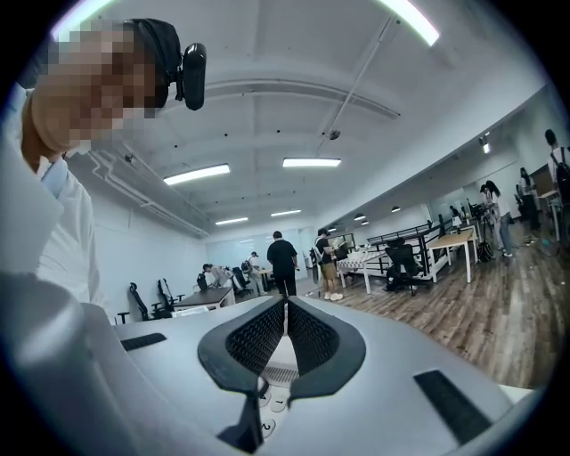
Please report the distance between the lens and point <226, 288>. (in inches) 104.8 in
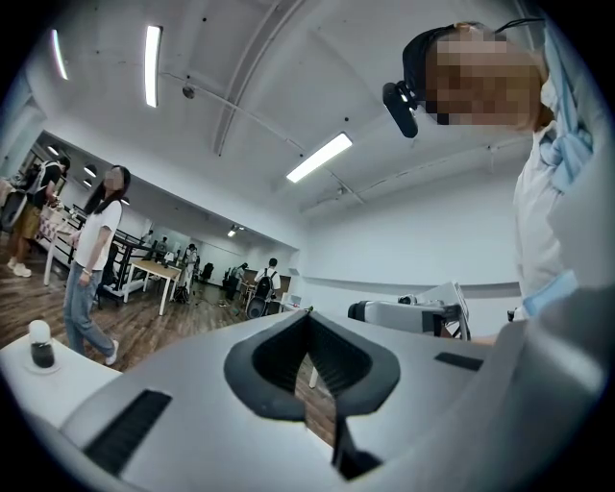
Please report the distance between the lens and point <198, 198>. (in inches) 91.3 in
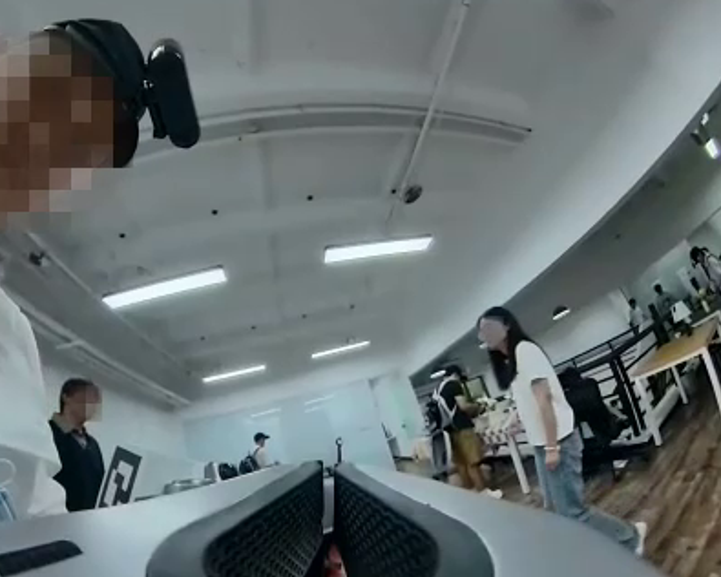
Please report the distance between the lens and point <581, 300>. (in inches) 249.6 in
